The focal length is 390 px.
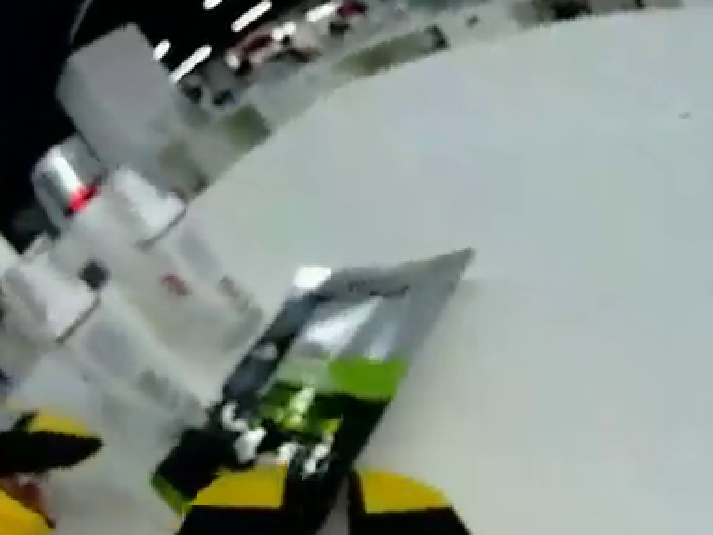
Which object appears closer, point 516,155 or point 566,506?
point 566,506

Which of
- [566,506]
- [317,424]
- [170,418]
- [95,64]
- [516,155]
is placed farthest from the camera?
[95,64]

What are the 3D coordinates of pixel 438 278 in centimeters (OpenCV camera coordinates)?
(3.5, 0.4, 16.6)

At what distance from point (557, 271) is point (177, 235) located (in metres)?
0.185

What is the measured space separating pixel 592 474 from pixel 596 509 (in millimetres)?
11

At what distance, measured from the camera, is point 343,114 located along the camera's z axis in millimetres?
617

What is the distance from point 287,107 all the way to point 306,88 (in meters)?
0.231

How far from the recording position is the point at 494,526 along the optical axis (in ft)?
0.301

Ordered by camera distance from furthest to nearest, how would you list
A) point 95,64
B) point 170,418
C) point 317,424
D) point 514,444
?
1. point 95,64
2. point 170,418
3. point 317,424
4. point 514,444

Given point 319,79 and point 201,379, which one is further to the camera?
point 319,79

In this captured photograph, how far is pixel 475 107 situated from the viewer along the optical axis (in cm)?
37.0

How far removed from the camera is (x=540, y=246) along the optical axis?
175mm

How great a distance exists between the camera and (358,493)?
0.300 feet

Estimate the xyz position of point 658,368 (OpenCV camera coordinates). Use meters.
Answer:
(0.103, 0.031, 0.102)

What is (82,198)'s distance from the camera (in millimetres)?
220

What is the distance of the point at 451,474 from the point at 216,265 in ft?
0.537

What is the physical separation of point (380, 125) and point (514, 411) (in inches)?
15.99

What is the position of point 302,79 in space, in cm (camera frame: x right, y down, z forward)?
(-35.0, -130.6, 250.4)

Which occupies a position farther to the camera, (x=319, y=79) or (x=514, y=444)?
(x=319, y=79)

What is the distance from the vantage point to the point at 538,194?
8.17 inches

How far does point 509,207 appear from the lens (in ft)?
0.692

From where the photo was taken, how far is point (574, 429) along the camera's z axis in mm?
104

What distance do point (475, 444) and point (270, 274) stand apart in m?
0.199
